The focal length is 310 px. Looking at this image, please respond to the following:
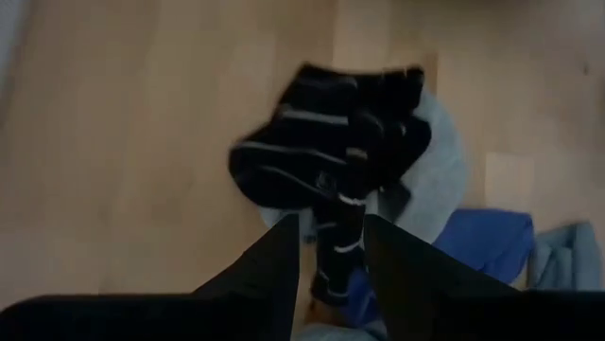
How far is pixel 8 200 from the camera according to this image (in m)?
0.18

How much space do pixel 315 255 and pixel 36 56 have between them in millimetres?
222

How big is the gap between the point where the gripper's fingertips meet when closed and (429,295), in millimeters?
51

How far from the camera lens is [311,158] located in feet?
0.56

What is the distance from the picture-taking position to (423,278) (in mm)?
64

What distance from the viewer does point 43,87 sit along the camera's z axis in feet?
0.64

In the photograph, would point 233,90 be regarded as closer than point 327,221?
No

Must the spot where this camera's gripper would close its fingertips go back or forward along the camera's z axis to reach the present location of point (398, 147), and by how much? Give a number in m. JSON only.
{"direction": "forward", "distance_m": 0.061}

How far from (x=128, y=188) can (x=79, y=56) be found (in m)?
0.10

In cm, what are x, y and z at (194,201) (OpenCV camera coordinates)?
(-7.2, 1.8, 19.8)

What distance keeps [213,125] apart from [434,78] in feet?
0.55

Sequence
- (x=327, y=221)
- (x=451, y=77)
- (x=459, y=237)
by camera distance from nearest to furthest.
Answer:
1. (x=327, y=221)
2. (x=459, y=237)
3. (x=451, y=77)

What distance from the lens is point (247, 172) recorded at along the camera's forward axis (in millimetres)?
181

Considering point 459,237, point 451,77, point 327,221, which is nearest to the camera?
point 327,221

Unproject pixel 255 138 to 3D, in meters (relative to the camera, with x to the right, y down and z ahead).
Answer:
(-0.029, -0.020, 0.179)

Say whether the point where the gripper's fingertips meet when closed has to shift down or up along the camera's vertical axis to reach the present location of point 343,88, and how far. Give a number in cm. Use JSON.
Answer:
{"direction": "up", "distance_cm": 7.0}

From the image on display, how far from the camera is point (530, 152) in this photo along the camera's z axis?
0.777 feet

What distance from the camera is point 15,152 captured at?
7.37 inches

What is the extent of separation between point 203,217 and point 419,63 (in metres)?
0.19

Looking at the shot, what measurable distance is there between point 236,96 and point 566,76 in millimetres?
268

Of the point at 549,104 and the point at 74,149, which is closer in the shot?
the point at 74,149

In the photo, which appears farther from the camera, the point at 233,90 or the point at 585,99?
the point at 585,99

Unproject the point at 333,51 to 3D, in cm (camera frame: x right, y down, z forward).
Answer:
(2.1, -9.0, 22.5)

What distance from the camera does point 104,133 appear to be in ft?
0.64

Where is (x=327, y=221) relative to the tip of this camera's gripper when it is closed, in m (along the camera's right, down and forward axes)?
(0.003, 0.007, 0.062)

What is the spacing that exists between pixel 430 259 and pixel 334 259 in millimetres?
107

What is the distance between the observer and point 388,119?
174 millimetres
